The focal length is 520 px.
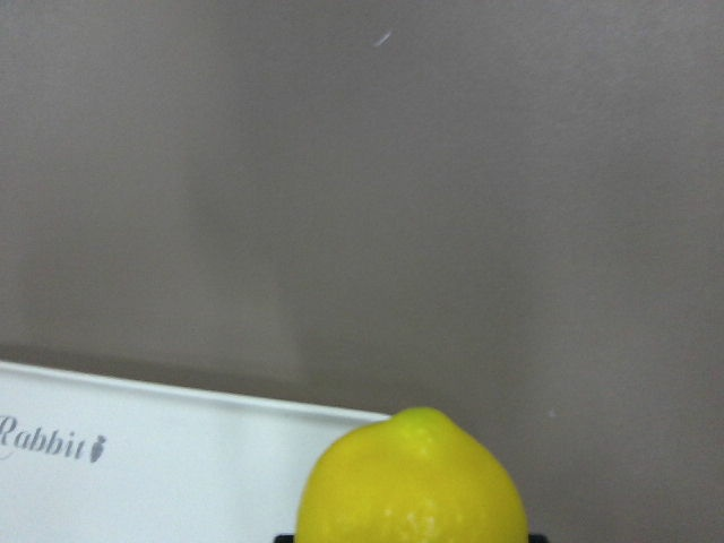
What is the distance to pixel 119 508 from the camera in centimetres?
29.4

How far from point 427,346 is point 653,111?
14.9 centimetres

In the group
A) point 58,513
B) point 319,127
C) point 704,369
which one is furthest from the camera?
point 58,513

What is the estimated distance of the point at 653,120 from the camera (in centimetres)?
23.5

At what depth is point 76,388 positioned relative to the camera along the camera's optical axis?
300 millimetres

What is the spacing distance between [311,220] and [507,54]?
124mm

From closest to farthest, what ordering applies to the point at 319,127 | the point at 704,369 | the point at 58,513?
the point at 704,369
the point at 319,127
the point at 58,513

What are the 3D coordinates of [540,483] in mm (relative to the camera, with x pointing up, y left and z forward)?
(-101, -84, 247)

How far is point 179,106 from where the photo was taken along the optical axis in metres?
0.287

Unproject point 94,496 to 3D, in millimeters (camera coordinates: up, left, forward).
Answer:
(-129, 153, 297)

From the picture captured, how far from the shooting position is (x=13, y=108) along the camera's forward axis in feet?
1.022

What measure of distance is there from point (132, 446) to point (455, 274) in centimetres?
20.2

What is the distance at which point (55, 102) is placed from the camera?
12.00 inches

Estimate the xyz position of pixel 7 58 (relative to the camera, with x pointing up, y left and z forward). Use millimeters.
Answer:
(127, 214, 312)

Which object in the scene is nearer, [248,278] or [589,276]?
[589,276]

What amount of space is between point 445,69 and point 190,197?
0.150 meters

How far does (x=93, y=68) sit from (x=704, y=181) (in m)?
0.322

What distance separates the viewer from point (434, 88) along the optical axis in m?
0.257

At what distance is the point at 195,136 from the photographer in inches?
11.23

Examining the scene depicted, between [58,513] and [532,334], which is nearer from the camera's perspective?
[532,334]

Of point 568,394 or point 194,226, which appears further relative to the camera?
point 194,226

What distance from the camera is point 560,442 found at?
0.245 m

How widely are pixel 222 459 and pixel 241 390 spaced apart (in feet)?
0.126
